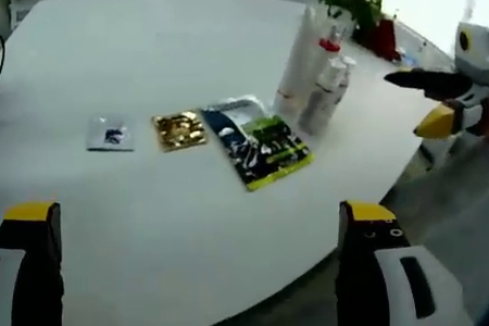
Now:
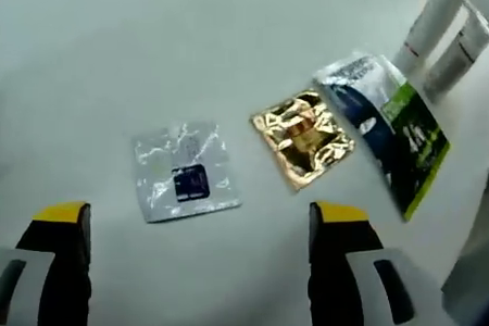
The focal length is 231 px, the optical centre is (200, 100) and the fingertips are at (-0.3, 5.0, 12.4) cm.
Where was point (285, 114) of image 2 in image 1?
[172, 119]
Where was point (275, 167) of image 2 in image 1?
[156, 140]
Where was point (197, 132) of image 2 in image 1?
[123, 119]
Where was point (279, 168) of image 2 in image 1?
[158, 141]
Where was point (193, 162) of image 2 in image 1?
[117, 128]
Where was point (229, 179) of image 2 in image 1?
[131, 140]
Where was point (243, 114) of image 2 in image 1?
[149, 116]
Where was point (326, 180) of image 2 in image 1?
[184, 151]
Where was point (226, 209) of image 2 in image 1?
[126, 150]
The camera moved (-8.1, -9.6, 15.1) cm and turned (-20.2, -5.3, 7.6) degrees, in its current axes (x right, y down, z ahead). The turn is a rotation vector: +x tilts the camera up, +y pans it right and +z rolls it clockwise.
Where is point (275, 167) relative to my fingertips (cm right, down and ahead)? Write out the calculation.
In image 1: (156, 140)
Lens distortion: small
With the camera's turn undone = (156, 140) rotated by (20.2, 5.3, -7.6) degrees = (178, 62)
Shift in y = 62 - 167 = -105 px
Pixels from centre = 62 - 100 = -38 px
Depth = (focal length * move down - pixels from centre * move ahead) / shift = (231 * (-9.6) - (-38) * 15.1) / (-105) = (-2217.6 - (-573.8)) / (-105) = -1643.8 / (-105) = 15.7 cm
Right of the camera ~ 5.5 cm
Down from the camera ~ 4.9 cm
Offset = (right, down, depth) - fingertips = (5.5, 4.9, 15.7) - (-0.3, 5.0, 12.4) = (5.8, -0.1, 3.3) cm
Between the fingers? no
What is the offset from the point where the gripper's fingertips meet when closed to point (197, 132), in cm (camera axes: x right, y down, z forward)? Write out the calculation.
In image 1: (123, 119)
Lens distortion: small
With the camera's turn undone = (123, 119) rotated by (20.2, 5.3, -7.6) degrees = (142, 46)
Shift in y = 46 - 132 = -86 px
Pixels from centre = 46 - 100 = -54 px
Depth = (focal length * move down - pixels from centre * move ahead) / shift = (231 * (-9.6) - (-54) * 15.1) / (-86) = (-2217.6 - (-815.4)) / (-86) = -1402.2 / (-86) = 16.3 cm
Right of the camera = (x - centre x) * depth / focal length = (197 - 200) * 16.3 / 231 = -0.2 cm
Down from the camera = (y - centre y) * depth / focal length = (132 - 100) * 16.3 / 231 = 2.3 cm
Offset = (right, down, depth) - fingertips = (-0.2, 2.3, 16.3) - (-0.3, 5.0, 12.4) = (0.1, -2.7, 3.9) cm
Between the fingers? no
